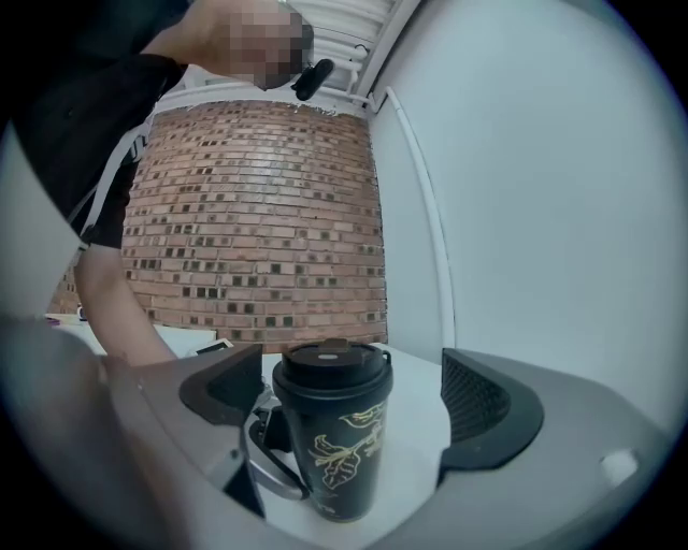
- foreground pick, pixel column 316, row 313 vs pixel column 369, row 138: Pixel column 316, row 313.
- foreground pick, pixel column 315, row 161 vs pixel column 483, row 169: Pixel column 483, row 169.
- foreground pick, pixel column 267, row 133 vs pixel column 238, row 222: Pixel column 238, row 222.
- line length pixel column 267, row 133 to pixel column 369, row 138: 29.7 inches.
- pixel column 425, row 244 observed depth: 24.0 inches.
